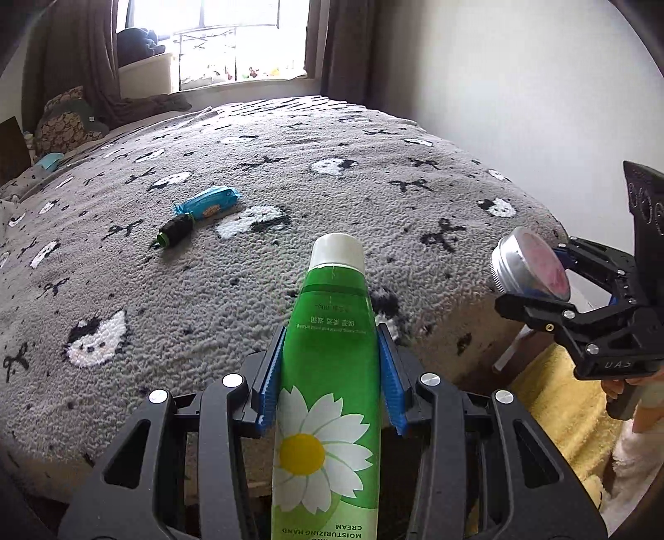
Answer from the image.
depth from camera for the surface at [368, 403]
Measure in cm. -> 8.6
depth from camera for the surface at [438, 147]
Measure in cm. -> 60.3
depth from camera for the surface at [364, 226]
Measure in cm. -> 30.8
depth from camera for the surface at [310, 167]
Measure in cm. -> 42.7
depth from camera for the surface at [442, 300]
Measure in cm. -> 23.5
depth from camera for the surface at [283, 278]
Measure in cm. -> 23.6
